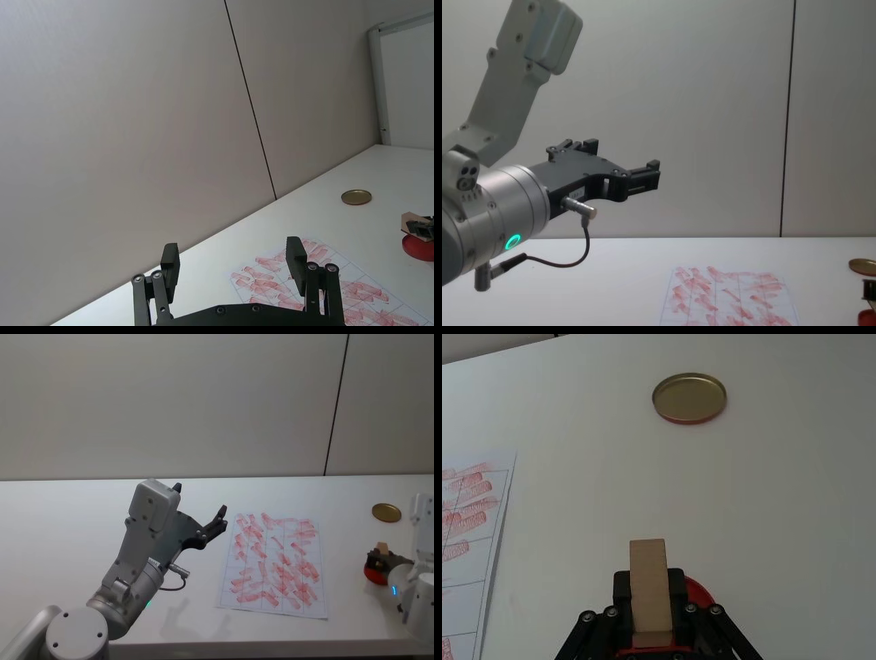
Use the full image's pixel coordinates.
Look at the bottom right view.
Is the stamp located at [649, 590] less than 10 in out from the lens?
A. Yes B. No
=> A. Yes
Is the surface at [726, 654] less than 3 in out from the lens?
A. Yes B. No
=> B. No
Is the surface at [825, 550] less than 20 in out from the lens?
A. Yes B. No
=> A. Yes
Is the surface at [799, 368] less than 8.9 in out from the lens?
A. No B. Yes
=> A. No
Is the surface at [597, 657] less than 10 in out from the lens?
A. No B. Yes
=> B. Yes
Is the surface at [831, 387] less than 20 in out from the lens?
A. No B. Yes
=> B. Yes
